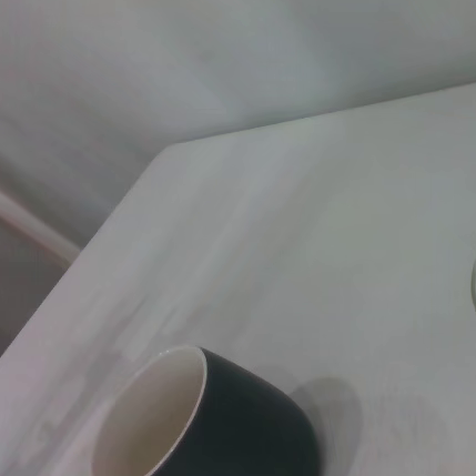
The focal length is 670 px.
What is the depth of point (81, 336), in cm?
65.9
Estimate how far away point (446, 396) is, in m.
0.329
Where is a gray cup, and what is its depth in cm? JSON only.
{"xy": [201, 437], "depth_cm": 28.4}
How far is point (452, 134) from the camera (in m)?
0.470
